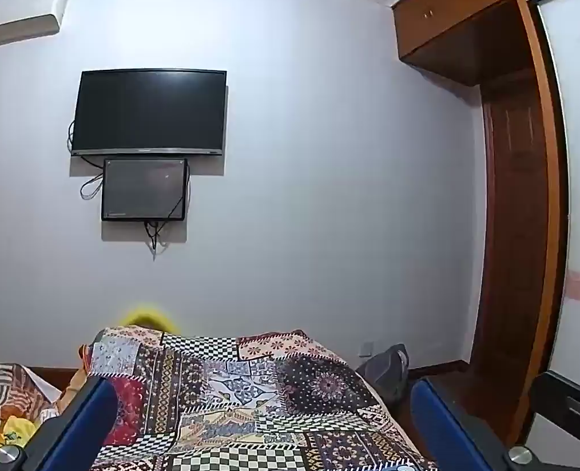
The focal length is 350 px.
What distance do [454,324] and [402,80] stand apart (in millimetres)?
1625

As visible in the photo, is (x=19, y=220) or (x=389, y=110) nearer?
(x=19, y=220)

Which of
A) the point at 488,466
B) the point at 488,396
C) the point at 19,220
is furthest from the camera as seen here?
the point at 488,396

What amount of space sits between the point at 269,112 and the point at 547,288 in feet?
4.906

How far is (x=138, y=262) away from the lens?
156.0cm

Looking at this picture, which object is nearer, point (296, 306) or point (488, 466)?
point (488, 466)

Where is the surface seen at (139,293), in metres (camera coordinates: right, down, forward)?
(-0.723, 0.269, 1.562)

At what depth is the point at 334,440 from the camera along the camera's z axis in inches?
21.25

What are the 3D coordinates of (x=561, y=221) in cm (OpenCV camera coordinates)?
(99.1, -8.7, 99.8)

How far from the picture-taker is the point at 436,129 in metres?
2.062

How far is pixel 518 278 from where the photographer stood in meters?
1.807

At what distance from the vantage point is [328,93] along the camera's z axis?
1833mm

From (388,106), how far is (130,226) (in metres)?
1.573

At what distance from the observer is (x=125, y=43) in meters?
1.499

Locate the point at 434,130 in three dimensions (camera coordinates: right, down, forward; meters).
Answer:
(0.925, -0.692, 2.057)

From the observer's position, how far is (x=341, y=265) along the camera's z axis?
6.151 feet

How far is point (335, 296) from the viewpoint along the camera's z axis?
6.144ft

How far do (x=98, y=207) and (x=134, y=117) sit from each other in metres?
0.458

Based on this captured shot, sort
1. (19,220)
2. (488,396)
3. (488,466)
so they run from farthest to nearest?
1. (488,396)
2. (19,220)
3. (488,466)

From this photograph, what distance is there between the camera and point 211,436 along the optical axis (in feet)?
1.936

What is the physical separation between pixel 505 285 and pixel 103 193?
2.308m

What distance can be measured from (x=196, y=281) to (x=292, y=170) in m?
0.734

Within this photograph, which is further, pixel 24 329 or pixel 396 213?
pixel 396 213
